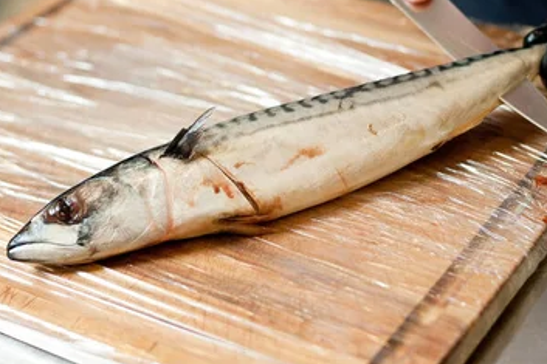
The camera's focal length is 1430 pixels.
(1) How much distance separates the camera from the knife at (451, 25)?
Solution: About 33.4 in from the camera.
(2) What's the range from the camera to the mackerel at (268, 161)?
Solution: About 29.8 in from the camera.
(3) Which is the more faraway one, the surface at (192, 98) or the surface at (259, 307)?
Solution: Farther: the surface at (192, 98)
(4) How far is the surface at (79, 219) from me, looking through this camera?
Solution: About 28.7 in from the camera.
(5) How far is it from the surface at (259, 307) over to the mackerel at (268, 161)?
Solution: approx 3.4 in
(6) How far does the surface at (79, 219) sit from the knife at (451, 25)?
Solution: ~10.1 in
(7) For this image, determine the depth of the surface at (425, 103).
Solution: The depth is 31.0 in.
